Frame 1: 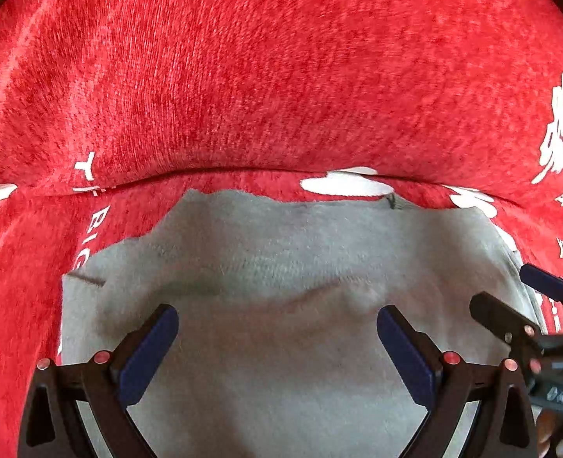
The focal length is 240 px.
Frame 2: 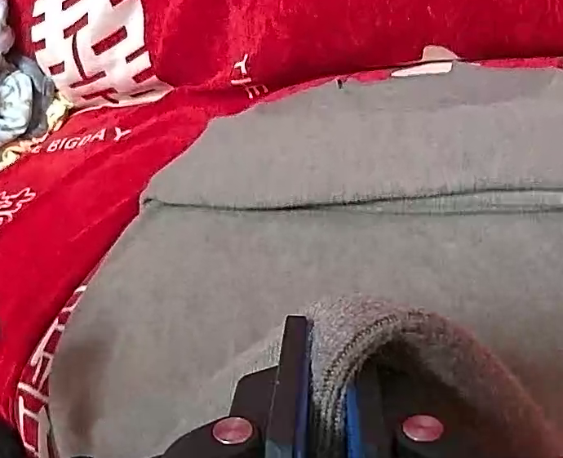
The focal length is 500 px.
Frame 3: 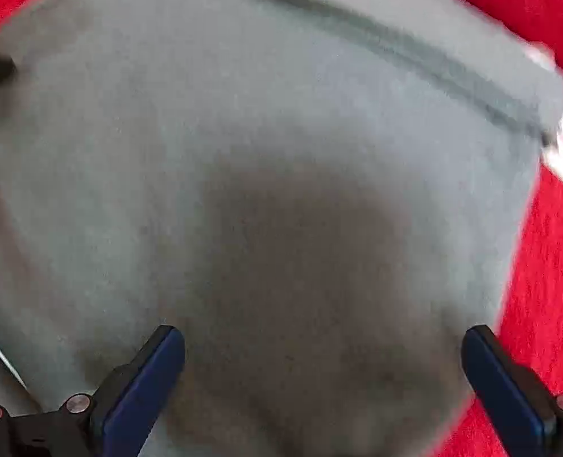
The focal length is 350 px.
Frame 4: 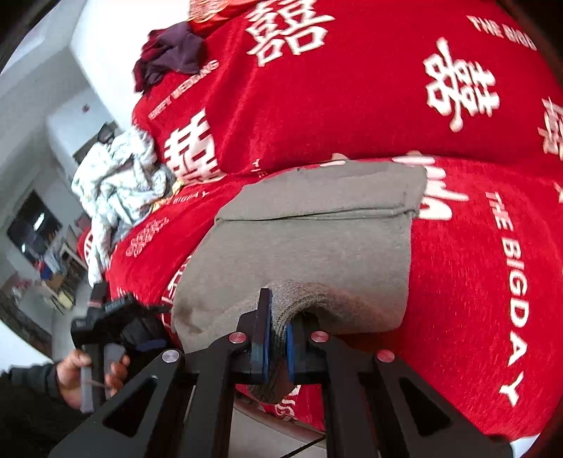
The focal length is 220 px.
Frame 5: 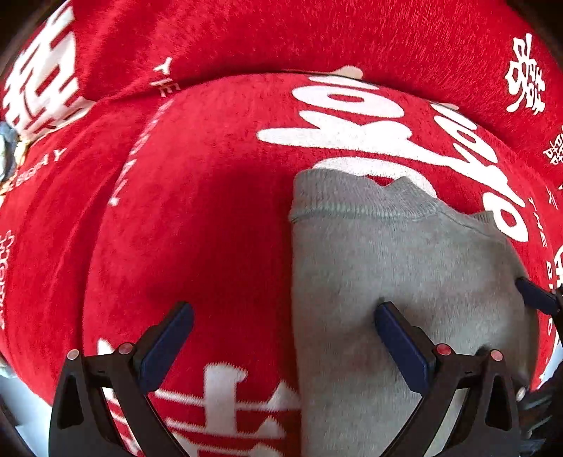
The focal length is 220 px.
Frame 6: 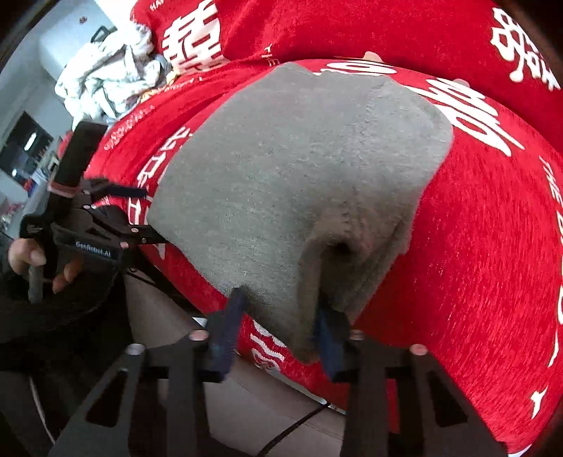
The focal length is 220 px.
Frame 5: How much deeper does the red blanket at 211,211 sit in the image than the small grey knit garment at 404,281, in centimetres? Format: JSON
{"result_cm": 4}

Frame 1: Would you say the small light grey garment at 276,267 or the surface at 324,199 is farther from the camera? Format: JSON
{"result": "surface at 324,199"}

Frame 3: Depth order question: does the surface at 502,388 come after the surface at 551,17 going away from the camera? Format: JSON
{"result": false}

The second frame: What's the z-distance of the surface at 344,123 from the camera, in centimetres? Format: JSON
{"result_cm": 45}

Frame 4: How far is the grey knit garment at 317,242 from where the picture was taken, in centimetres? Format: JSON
{"result_cm": 33}

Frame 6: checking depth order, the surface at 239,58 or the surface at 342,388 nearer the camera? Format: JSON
{"result": "surface at 342,388"}

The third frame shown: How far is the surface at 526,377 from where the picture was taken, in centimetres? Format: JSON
{"result_cm": 7}

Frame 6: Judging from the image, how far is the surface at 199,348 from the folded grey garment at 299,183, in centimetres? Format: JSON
{"result_cm": 10}

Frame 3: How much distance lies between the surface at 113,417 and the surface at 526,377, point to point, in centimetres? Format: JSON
{"result_cm": 11}

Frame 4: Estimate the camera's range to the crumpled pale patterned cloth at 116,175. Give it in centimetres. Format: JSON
{"result_cm": 72}

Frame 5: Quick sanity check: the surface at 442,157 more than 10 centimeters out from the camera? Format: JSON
{"result": true}

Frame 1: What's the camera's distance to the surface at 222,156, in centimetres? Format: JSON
{"result_cm": 17}

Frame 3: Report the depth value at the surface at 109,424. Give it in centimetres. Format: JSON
{"result_cm": 7}

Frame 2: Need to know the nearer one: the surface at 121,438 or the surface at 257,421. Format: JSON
{"result": "surface at 257,421"}

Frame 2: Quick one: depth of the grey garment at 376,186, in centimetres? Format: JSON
{"result_cm": 35}

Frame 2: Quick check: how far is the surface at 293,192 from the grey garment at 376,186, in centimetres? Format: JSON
{"result_cm": 7}

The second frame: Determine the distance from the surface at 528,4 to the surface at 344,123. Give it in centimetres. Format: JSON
{"result_cm": 22}

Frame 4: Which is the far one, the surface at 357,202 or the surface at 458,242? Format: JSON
{"result": "surface at 357,202"}

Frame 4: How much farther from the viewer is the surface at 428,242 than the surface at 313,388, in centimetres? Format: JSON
{"result_cm": 3}

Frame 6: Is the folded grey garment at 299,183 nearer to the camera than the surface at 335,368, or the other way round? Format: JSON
{"result": "surface at 335,368"}

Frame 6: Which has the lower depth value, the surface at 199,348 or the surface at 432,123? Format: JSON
{"result": "surface at 199,348"}

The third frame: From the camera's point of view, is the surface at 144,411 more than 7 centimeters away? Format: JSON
{"result": true}

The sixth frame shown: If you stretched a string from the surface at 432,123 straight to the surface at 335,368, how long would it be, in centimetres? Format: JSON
{"result_cm": 17}

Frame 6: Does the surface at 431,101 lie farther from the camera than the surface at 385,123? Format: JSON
{"result": true}

